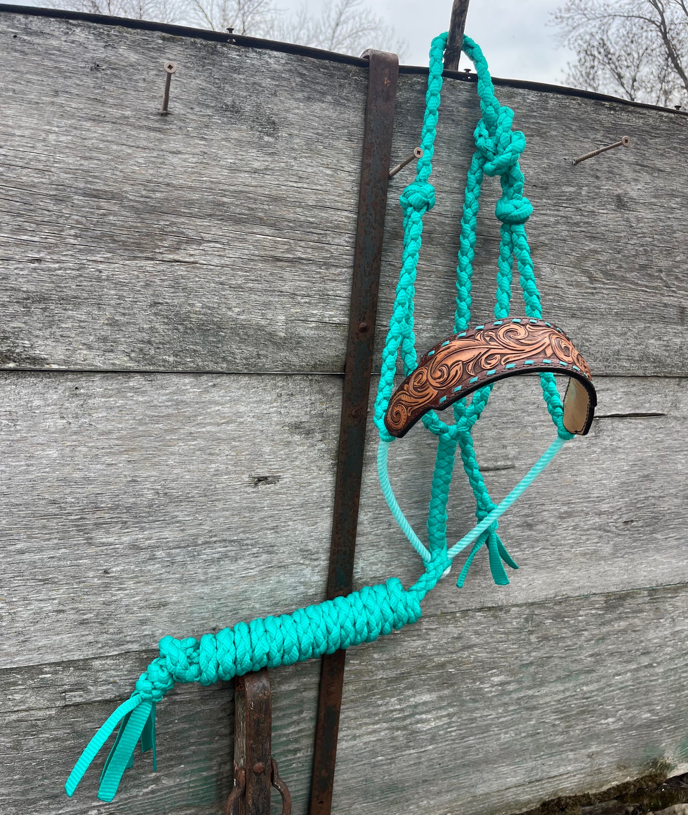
How far do you reckon the rope knot near [499, 143] is from the screw in wood near [603, 149]?
5.7 inches.
From the spot at pixel [506, 434], how far is the leather halter crown near [492, 366]?
10.6 inches.
Depth estimate for the rope knot near [499, 143], please.
31.2 inches.
What's the straight distance from the spot at pixel [672, 258] over to the spot at pixel [331, 475]?
21.3 inches.
Which is closest to the camera between the screw in wood near [603, 149] and the leather halter crown?
The leather halter crown.
How much distance separates the camera from the spot at pixel [614, 222]?
36.0 inches.
How far does the spot at pixel [672, 258] lie from the point of view of this shot?
37.5 inches.
Depth of the spot at pixel [506, 434] from the viewer?
37.0 inches.
